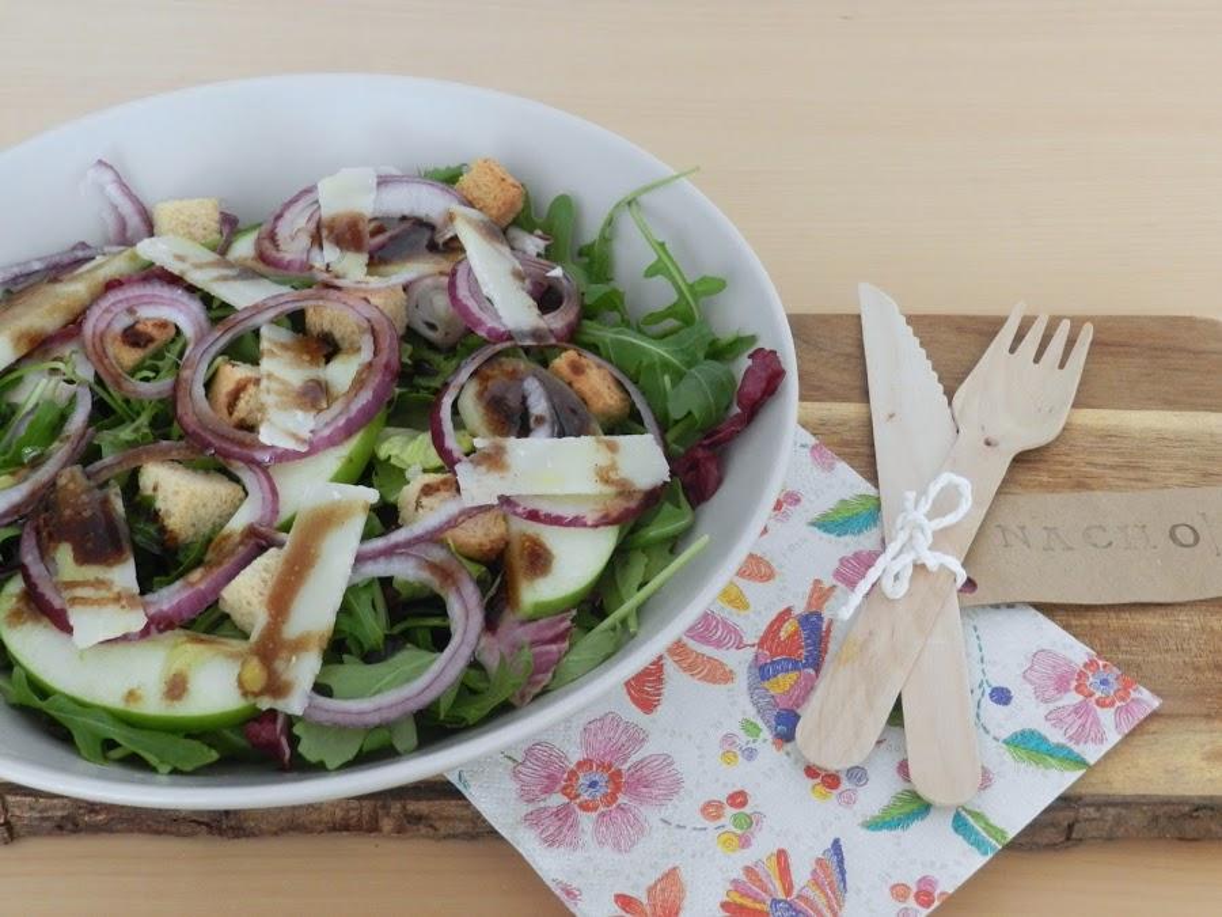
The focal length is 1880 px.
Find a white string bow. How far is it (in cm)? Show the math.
Location: (913, 545)
Endpoints: (846, 620), (967, 480)
Size in the image = sqrt((967 - 846)**2 + (620 - 480)**2) = 185 px
Physical size ~ 5.7 cm
Distance from the camera = focal length * physical size / size in the image = 1880 * 5.7 / 185 = 57.9 cm
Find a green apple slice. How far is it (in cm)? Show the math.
Location: (554, 565)
Endpoints: (507, 587), (618, 534)
Size in the image = sqrt((618 - 507)**2 + (587 - 534)**2) = 123 px
Physical size ~ 3.3 cm
Distance from the camera = focal length * physical size / size in the image = 1880 * 3.3 / 123 = 50.4 cm
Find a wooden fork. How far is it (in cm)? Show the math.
Location: (980, 457)
Endpoints: (822, 766), (1062, 322)
Size in the image = sqrt((1062 - 822)**2 + (766 - 322)**2) = 505 px
Physical size ~ 15.7 cm
Distance from the camera = focal length * physical size / size in the image = 1880 * 15.7 / 505 = 58.4 cm
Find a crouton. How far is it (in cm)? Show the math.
Location: (189, 500)
Endpoints: (139, 482), (231, 515)
Size in the image = sqrt((231 - 139)**2 + (515 - 482)**2) = 98 px
Physical size ~ 2.6 cm
Distance from the camera = focal length * physical size / size in the image = 1880 * 2.6 / 98 = 49.9 cm
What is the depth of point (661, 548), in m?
0.524
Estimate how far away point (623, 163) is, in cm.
58.7
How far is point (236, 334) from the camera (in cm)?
53.7
